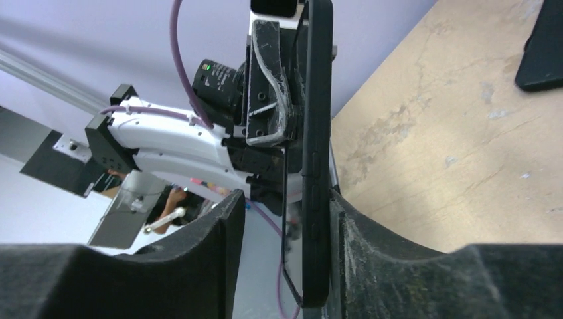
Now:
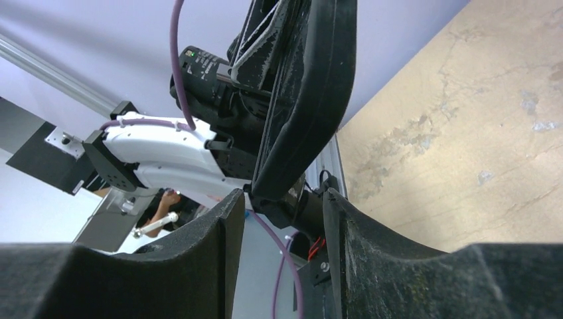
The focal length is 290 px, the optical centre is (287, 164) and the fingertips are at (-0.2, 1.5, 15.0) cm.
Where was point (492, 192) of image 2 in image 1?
[455, 174]
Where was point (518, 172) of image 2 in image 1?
[476, 155]
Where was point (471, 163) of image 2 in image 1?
[439, 148]
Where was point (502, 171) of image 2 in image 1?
[464, 155]
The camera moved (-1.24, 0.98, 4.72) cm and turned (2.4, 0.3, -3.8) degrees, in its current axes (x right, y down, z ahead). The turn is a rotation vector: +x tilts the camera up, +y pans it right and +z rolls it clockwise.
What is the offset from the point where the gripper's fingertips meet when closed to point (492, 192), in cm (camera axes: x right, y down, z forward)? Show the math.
Match in image 1: (455, 174)
Lens distortion: small
Without the rotation = (455, 174) rotated by (-2.4, -0.3, 3.8) degrees = (452, 197)
Shift in x = 452 - 492 = -40 px
Pixels from centre = 452 - 287 = 165 px
Depth = (focal length · move right - pixels from centre · move ahead) / shift = (290 · (-1.24) - 165 · 4.72) / (-40) = (-359.6 - 778.8) / (-40) = -1138.4 / (-40) = 28.5 cm
Right of the camera ≈ 20.5 cm
Down from the camera ≈ 2.8 cm
From the fingertips = (right, down, depth) - fingertips = (20.5, 2.8, 28.5) - (-0.2, 1.5, 15.0) = (20.7, 1.3, 13.5) cm
Between the fingers? no
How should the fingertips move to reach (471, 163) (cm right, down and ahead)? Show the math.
Match in image 1: (439, 148)
Lens distortion: small
Without the rotation = (439, 148) rotated by (-2.4, -0.3, 3.8) degrees = (437, 170)
Shift in x = 437 - 471 = -34 px
Pixels from centre = 437 - 287 = 150 px
Depth = (focal length · move right - pixels from centre · move ahead) / shift = (290 · (-1.24) - 150 · 4.72) / (-34) = (-359.6 - 708) / (-34) = -1067.6 / (-34) = 31.4 cm
Right of the camera ≈ 20.2 cm
Down from the camera ≈ -0.1 cm
From the fingertips = (right, down, depth) - fingertips = (20.2, -0.1, 31.4) - (-0.2, 1.5, 15.0) = (20.4, -1.6, 16.4) cm
Between the fingers? no
